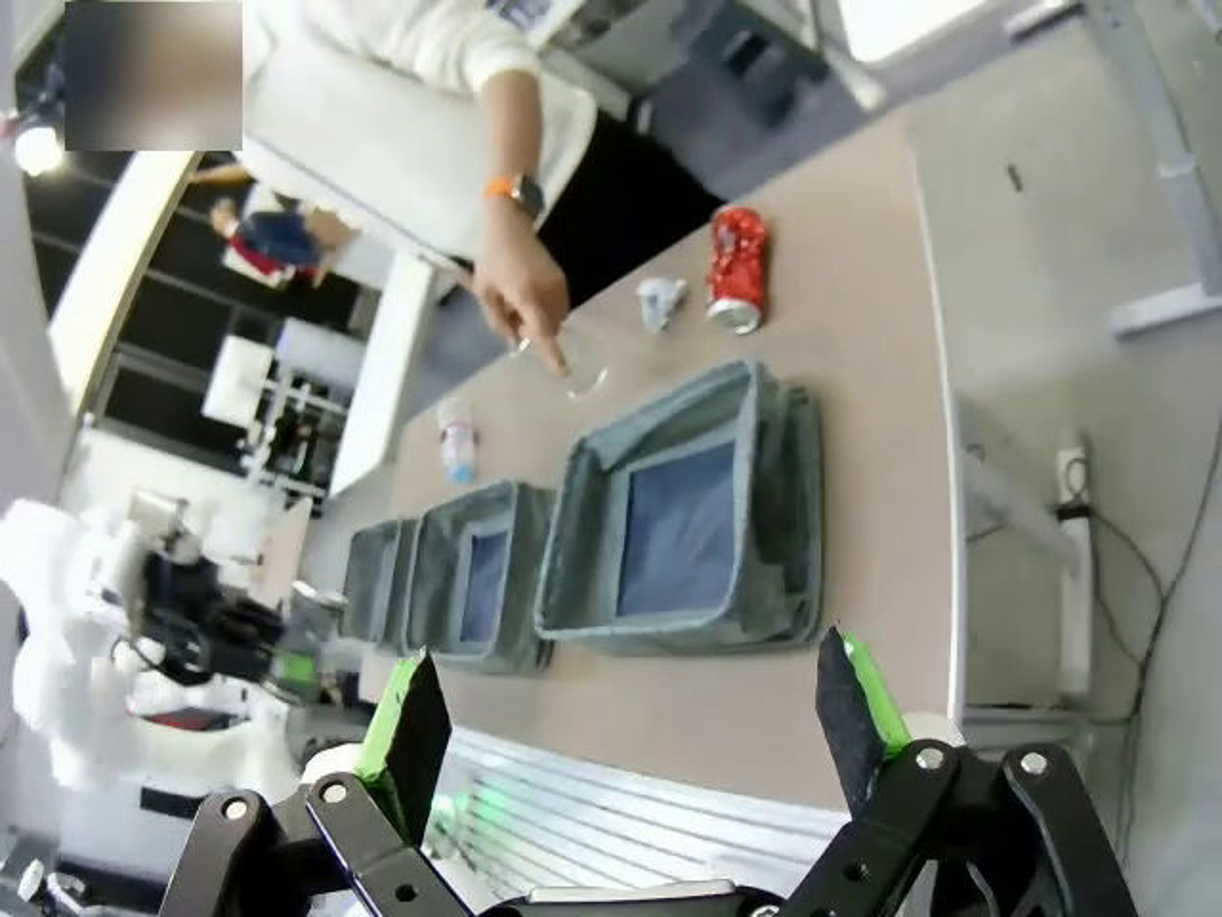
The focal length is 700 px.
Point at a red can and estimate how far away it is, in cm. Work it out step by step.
Position in the image: (739, 230)
Edge pixels: (710, 269), (765, 270)
Apparent span = sqrt((765 - 710)^2 + (270 - 269)^2) = 55 px
Actual span ≈ 5.5 cm
Depth = focal length * actual span / apparent span = 700 * 5.5 / 55 = 70.0 cm
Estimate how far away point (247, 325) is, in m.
5.388
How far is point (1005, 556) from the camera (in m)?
1.218
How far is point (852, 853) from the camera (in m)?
0.076
